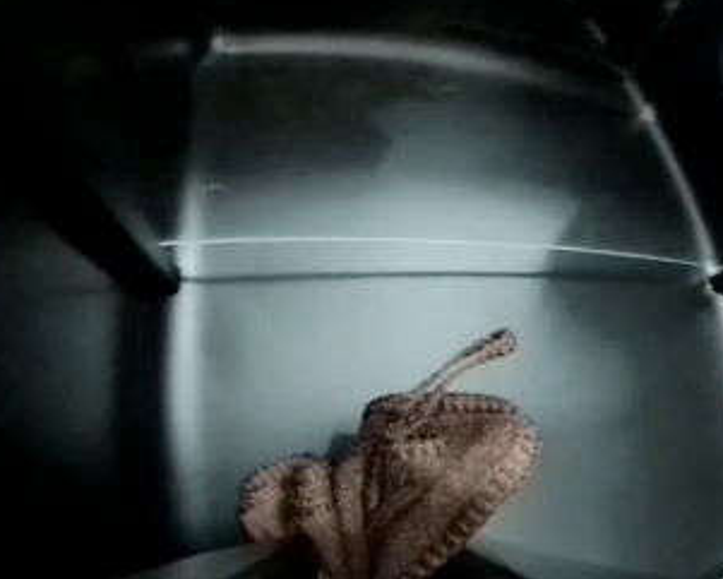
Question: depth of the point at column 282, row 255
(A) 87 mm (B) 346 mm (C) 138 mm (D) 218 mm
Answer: (C) 138 mm

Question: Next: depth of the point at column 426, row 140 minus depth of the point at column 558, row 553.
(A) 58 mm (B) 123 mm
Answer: (A) 58 mm

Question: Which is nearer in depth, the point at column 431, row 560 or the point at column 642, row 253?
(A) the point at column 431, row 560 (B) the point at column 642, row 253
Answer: (A) the point at column 431, row 560

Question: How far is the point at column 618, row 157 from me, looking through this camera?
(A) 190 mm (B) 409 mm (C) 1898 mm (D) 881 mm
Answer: (A) 190 mm

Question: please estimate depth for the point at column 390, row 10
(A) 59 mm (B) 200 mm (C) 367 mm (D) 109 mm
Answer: (B) 200 mm

